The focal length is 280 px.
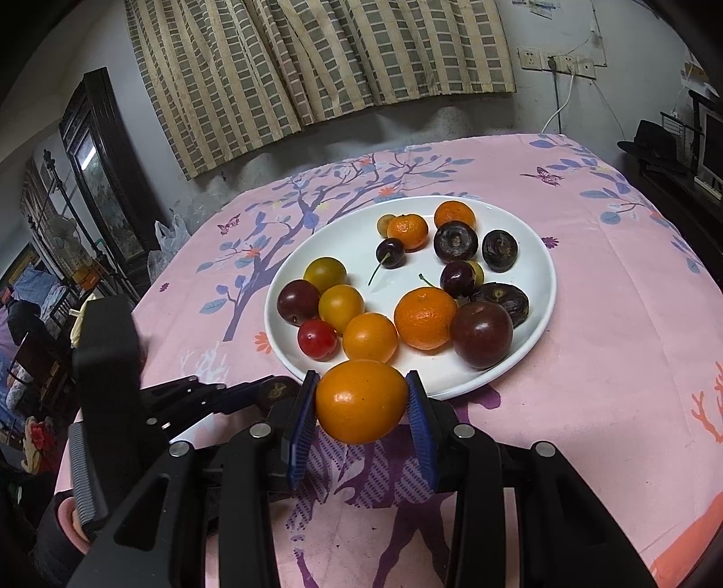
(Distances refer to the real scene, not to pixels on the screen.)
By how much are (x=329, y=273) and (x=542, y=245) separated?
191 millimetres

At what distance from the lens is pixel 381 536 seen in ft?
0.402

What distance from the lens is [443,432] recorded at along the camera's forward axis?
0.260ft

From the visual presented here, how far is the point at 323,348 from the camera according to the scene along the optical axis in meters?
0.203

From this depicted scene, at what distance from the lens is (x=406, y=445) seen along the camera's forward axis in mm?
160

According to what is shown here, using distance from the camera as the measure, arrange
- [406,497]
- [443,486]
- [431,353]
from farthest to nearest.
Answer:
[431,353]
[406,497]
[443,486]

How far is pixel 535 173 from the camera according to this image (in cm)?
34.9

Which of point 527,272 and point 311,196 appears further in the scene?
point 311,196

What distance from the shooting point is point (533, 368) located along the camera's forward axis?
16.3 cm

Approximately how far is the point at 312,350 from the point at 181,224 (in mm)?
1283

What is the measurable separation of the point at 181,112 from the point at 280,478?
4.677 ft

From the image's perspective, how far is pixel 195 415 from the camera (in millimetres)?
159

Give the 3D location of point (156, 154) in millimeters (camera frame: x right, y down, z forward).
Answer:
(-1120, -832, 1021)

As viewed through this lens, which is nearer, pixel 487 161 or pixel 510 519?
pixel 510 519

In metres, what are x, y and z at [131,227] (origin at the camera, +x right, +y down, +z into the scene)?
(-1.321, -0.459, 1.128)

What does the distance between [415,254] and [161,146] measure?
1542mm

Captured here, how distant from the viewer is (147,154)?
3.348 ft

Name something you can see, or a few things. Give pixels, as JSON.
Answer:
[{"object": "striped curtain", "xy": [316, 59]}]
